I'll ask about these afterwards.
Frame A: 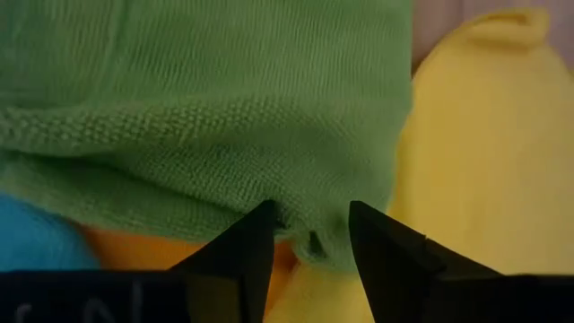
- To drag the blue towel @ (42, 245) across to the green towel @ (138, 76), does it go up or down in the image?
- up
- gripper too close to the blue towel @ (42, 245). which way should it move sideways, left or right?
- right
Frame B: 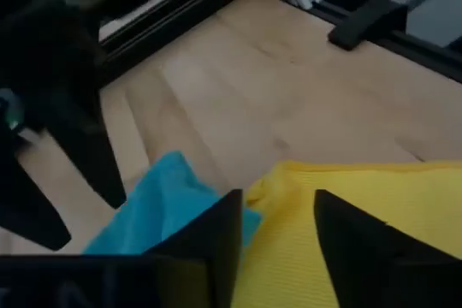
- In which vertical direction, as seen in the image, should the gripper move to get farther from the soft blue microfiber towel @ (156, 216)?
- up
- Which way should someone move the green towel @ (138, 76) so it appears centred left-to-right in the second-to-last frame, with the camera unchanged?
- right
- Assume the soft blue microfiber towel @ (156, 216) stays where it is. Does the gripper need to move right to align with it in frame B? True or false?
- false
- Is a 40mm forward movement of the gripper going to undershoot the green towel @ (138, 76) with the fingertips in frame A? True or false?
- false
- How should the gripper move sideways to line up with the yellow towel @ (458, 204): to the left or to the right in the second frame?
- right
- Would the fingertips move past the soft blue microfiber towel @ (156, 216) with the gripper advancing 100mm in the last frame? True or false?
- true
